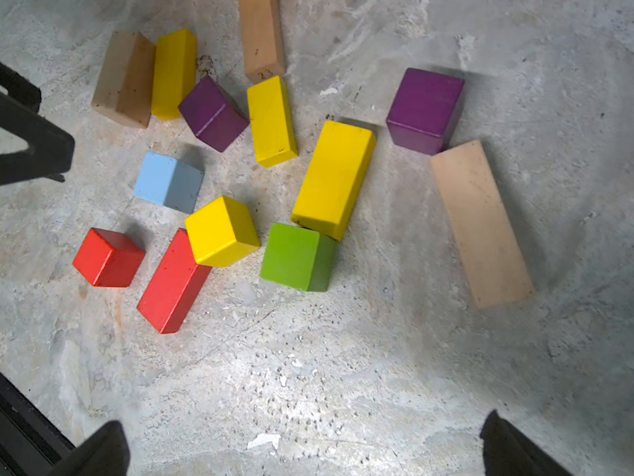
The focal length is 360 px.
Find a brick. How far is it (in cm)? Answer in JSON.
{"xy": [179, 278], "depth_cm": 23.5}
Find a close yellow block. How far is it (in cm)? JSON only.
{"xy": [342, 153], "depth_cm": 20.7}
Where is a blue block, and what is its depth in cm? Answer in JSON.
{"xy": [168, 184], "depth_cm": 23.2}
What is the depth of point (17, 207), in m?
0.327
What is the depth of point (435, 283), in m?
0.193
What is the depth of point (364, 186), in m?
0.215
